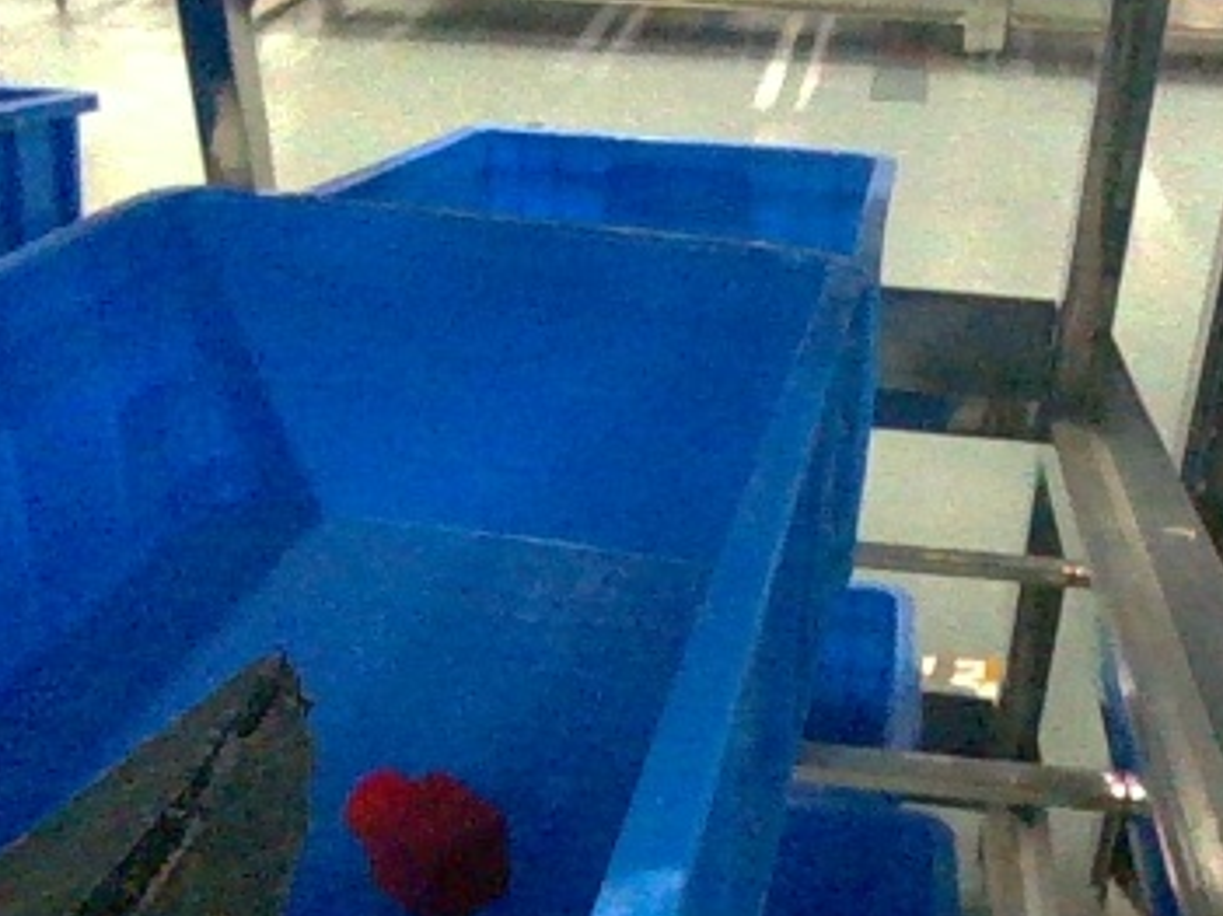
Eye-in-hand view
The length of the red block at 431,844 is about six centimetres.
Measured from the camera, the blue box at 777,582 is thirty-eight centimetres away.
The red block at 431,844 is approximately four centimetres in width.
The distance between the camera and the red block at 431,844 comes out to forty-five centimetres.
The 3D distance between the blue box at 777,582 and the red block at 431,844 comes to sixteen centimetres.
